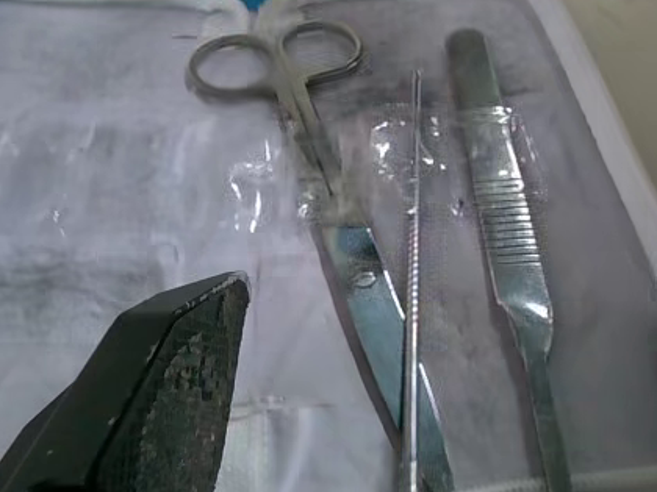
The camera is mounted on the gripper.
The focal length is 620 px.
**Question:** Where along the depth axis is the flat handle at (507,250), counting from the camera? Reply in plain English.
**Answer:** From the viewpoint of this photo, the flat handle at (507,250) is 108 millimetres away.

**Question:** How much is the distance from the thin probe at (413,275) to the flat handle at (507,250)? Reply in plain English.
**Answer:** From the thin probe at (413,275) to the flat handle at (507,250) it is 18 millimetres.

**Question:** Depth reading at the thin probe at (413,275)? Reply in plain English.
**Answer:** The camera depth at the thin probe at (413,275) is 108 millimetres.

**Question:** Quick one: pixel (174,221) or pixel (479,347), which is farther out from the camera? Reply in plain English.
**Answer:** Given pixel (479,347) and pixel (174,221), the farther one from the lens is pixel (174,221).

**Question:** What's the camera depth reading for pixel (423,44)? Reply in plain English.
**Answer:** From the lens, pixel (423,44) is about 147 millimetres away.

